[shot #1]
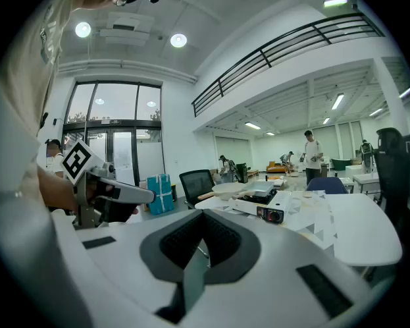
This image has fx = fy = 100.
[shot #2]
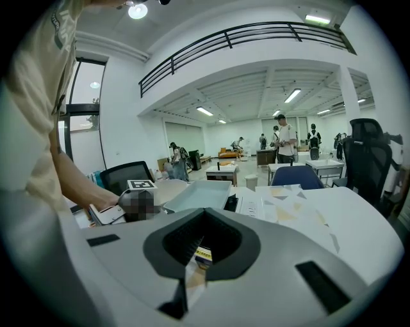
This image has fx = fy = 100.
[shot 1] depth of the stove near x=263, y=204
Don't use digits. forty-five centimetres
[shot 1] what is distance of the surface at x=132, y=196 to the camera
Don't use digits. fourteen centimetres
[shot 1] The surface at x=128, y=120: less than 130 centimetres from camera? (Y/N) N
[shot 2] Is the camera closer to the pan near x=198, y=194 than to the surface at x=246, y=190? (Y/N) Y
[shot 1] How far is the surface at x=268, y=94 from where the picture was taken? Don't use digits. one hundred sixty-five centimetres
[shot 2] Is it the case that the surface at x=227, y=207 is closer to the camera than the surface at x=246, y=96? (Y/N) Y
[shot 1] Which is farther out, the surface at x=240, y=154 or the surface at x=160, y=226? the surface at x=240, y=154
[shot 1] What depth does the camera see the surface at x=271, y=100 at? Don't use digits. two hundred twenty-four centimetres
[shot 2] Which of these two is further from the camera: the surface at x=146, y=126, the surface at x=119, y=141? the surface at x=146, y=126
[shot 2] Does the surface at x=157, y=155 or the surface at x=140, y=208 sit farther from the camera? the surface at x=157, y=155
